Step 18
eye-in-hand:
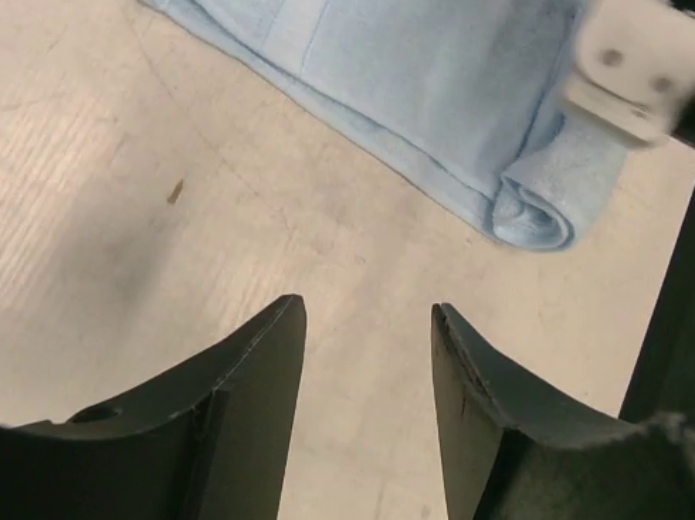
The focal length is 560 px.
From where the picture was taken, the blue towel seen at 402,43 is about 308 mm away.
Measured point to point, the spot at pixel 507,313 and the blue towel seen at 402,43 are 177 mm apart.
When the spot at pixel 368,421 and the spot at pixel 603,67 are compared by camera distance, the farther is the spot at pixel 368,421.
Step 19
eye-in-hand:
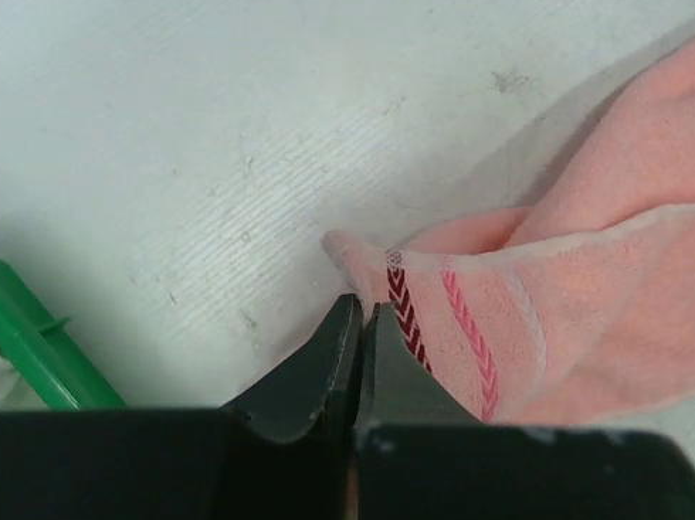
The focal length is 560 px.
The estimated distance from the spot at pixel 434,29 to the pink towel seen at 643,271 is 168 mm.
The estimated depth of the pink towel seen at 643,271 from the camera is 270 mm.
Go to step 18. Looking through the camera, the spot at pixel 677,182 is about 420 mm away.
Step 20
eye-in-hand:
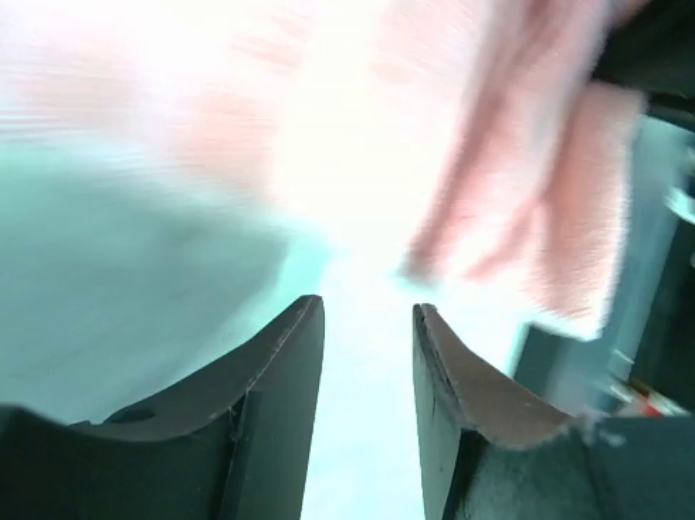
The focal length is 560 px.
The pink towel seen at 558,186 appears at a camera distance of 260 mm.
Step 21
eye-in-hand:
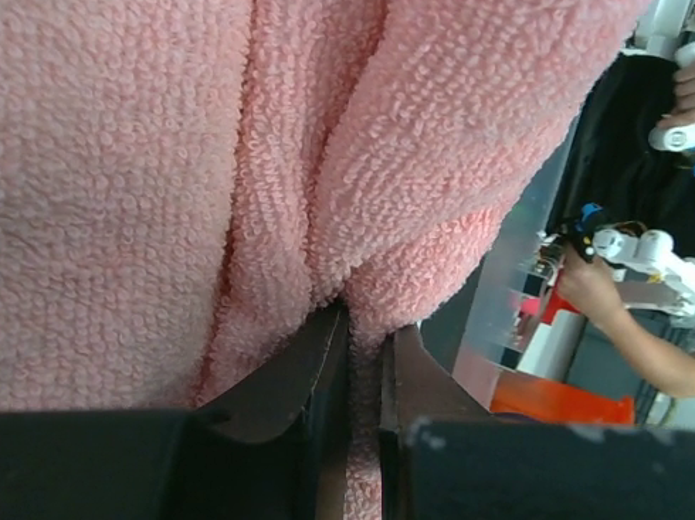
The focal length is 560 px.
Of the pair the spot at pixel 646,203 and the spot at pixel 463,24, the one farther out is the spot at pixel 646,203.
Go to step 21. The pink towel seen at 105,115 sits 86 mm from the camera.
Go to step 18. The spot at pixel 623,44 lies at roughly 182 mm from the camera.
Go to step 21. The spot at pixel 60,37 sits 78 mm from the camera.
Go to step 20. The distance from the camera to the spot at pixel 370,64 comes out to 176 mm.
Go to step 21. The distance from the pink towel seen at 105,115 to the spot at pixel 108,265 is 26 mm.
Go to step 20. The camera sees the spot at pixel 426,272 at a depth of 237 mm.
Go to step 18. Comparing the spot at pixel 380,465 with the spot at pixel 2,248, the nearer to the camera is the spot at pixel 2,248.
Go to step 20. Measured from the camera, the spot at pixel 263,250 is 162 mm away.
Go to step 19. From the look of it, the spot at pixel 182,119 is 297 mm from the camera.
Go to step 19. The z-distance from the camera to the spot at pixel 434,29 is 297 mm.
